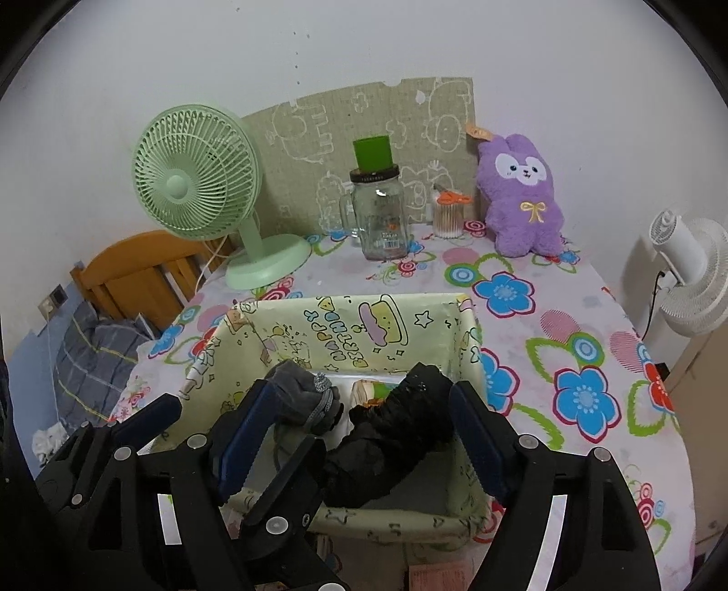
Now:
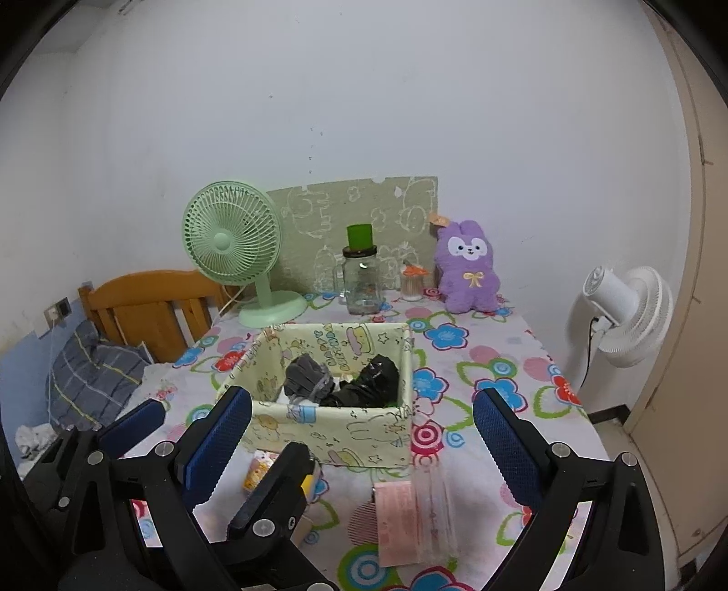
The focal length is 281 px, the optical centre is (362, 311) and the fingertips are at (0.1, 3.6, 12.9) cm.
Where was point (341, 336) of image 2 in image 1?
[350, 317]
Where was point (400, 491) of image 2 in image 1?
[446, 579]
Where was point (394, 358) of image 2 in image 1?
[441, 356]
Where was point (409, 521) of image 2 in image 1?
out of view
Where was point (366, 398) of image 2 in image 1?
[396, 457]
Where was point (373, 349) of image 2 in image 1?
[407, 338]
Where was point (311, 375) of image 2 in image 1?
[299, 403]
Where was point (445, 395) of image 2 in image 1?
[515, 401]
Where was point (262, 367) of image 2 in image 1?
[228, 377]
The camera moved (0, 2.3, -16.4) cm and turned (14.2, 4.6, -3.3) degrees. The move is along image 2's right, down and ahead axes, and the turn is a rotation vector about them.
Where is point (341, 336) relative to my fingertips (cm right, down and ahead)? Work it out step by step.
Match in image 1: (350, 317)
Lens distortion: small
With the camera's turn undone = (350, 317) rotated by (-14.2, -4.6, 3.3) degrees = (324, 387)
Shift in y = 387 - 336 = 51 px
Pixels from centre = 387 - 311 = 76 px
Depth = (focal length * move down - pixels from centre * move ahead) / shift = (281 * 2.3 - 76 * (-16.4)) / 51 = (646.3 - (-1246.4)) / 51 = 1892.7 / 51 = 37.1 cm
Right of the camera = (x - centre x) * depth / focal length = (341 - 362) * 37.1 / 281 = -2.8 cm
Down from the camera = (y - centre y) * depth / focal length = (336 - 311) * 37.1 / 281 = 3.3 cm
From the fingertips = (right, down, depth) - fingertips = (-2.8, 3.3, 37.1) - (0.1, 3.6, 12.9) = (-2.9, -0.3, 24.2) cm
Between the fingers? no
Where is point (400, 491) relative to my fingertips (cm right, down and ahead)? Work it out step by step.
Match in image 1: (446, 579)
Lens distortion: too large to triangulate
Depth by eye ~ 23.5 cm
Right of the camera ~ 3.8 cm
Down from the camera ~ 17.8 cm
From the fingertips = (right, down, depth) - fingertips = (3.8, 17.8, 23.5) - (0.1, 3.6, 12.9) = (3.7, 14.2, 10.6) cm
Between the fingers? no
